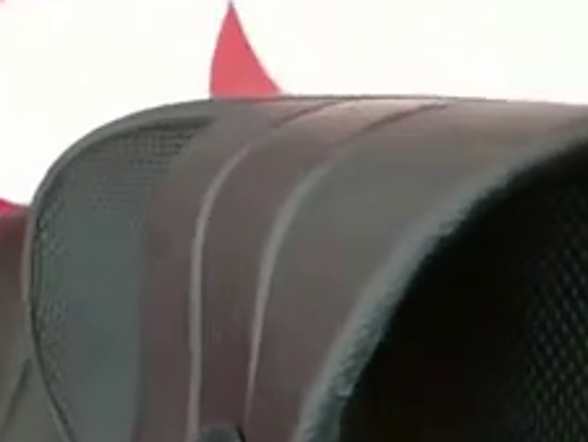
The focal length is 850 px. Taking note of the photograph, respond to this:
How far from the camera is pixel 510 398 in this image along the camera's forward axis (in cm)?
13.2

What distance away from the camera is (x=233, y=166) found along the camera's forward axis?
0.135 meters

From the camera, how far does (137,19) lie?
232mm

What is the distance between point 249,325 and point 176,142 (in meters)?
0.056

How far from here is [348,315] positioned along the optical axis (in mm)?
87

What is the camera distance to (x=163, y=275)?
5.77 inches

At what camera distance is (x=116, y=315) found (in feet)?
0.520

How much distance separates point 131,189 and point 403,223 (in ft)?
0.263

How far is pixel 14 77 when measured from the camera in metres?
0.251

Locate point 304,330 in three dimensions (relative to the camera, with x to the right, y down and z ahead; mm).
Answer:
(1, 12, 95)

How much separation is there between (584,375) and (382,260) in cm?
5.5

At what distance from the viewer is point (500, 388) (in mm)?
133

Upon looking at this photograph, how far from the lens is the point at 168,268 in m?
0.145

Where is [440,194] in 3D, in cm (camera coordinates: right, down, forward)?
(1.5, -0.2, 9.1)

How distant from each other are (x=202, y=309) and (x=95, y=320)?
0.129 ft

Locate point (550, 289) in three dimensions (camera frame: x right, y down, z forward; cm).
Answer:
(3.6, 1.0, 12.8)

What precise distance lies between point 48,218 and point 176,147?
30mm
